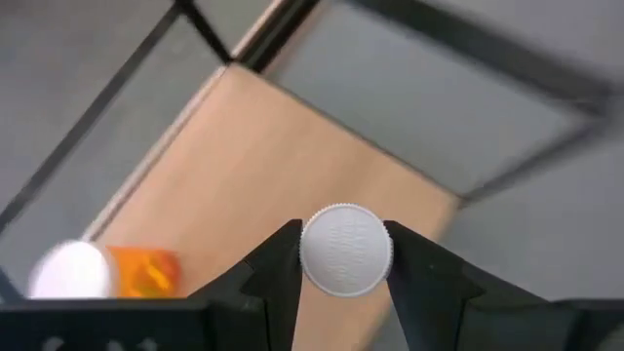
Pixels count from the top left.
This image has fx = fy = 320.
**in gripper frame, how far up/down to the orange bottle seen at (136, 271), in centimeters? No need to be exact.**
The up/down move of the end effector in its own frame that lines it up with the orange bottle seen at (136, 271) is 6 centimeters down.

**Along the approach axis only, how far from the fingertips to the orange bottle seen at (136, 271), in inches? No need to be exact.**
The approach depth from the fingertips to the orange bottle seen at (136, 271) is about 2 inches.

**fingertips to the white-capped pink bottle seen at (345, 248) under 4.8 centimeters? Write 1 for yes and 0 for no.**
1

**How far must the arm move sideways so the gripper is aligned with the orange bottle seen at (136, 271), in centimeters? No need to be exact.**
Laterally, the orange bottle seen at (136, 271) lies away from the gripper tips by 11 centimeters to the left.

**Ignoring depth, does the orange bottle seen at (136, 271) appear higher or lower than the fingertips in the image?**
The orange bottle seen at (136, 271) is lower in the image.

